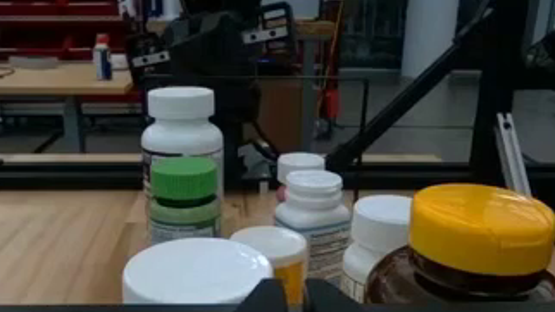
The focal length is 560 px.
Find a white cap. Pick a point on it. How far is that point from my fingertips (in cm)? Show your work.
Where the fingertips would meet: pixel (303, 310), depth ≈ 11.0 cm
White cap: pixel (176, 102), depth ≈ 42.2 cm
Ahead = object depth - fingertip depth = 42.2 - 11.0 = 31.2 cm
Right of the fingertips ≈ -6.7 cm
Down from the fingertips ≈ -10.2 cm
Total distance = √(ahead² + right² + down²) = √(31.2² + (-6.7)² + (-10.2)²) = 33.5 cm
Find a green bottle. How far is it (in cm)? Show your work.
Pixel: (185, 207)
Opposite edges: (152, 200), (218, 200)
Size in the image = 218 - 152 = 66 px
Actual size ≈ 4.2 cm
Distance = focal length · actual size / size in the image = 560 · 4.2 / 66 = 35.6 cm
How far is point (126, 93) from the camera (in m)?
2.12
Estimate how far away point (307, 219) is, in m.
0.38
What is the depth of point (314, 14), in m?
2.40
